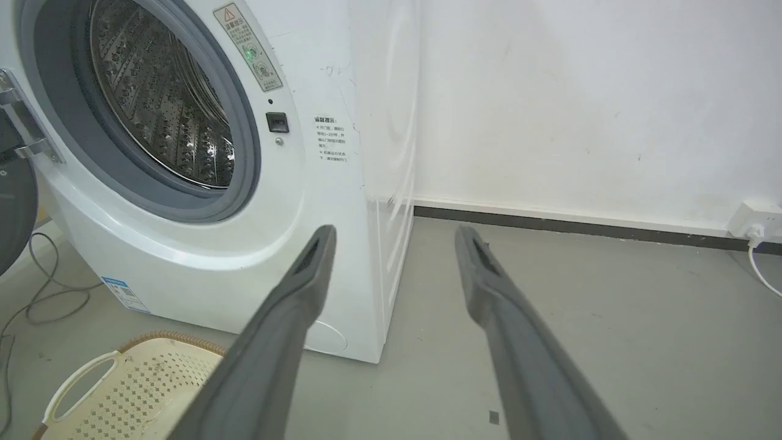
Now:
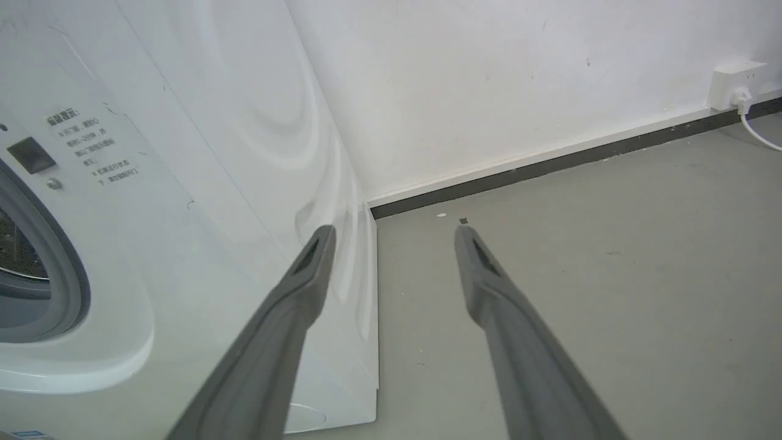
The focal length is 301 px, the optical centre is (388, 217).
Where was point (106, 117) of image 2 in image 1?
[349, 129]
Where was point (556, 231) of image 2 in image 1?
[558, 281]
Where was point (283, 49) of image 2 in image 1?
[411, 70]
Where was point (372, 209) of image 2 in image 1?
[415, 207]
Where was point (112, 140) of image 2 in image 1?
[344, 141]
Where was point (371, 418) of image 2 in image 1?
[376, 361]
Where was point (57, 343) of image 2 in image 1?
[193, 227]
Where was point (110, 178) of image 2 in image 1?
[328, 157]
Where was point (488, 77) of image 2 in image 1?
[553, 139]
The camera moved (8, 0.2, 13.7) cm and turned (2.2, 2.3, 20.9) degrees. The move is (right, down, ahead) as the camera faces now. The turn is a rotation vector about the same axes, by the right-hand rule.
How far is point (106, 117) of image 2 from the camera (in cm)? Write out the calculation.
Same point in image 1: (349, 129)
Lens distortion: too large to triangulate
Depth by eye: about 16.2 cm
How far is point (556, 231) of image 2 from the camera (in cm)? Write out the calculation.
Same point in image 1: (558, 281)
Lens distortion: small
With the camera's turn undone = (558, 281) rotated by (-2.2, -2.3, -20.9) degrees = (557, 230)
Disparity in x = 557 - 556 = 1 px, too small to triangulate
Depth by eye: about 63.2 cm
